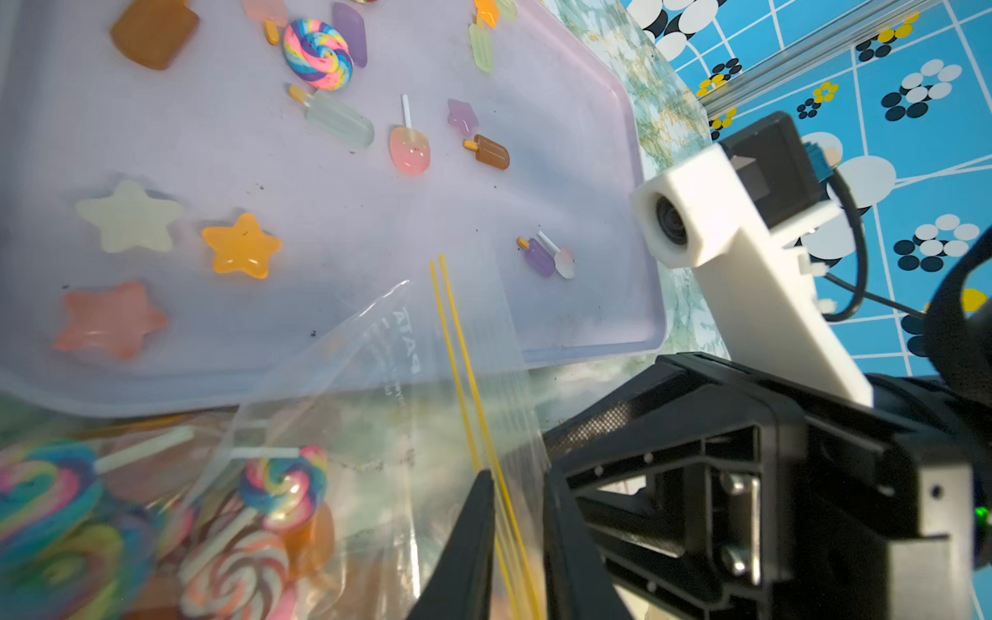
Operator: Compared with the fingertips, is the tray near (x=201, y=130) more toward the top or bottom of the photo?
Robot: top
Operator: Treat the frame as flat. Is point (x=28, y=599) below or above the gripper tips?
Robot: below
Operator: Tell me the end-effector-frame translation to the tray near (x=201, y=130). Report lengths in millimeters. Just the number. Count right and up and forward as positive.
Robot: -114, 80, 75
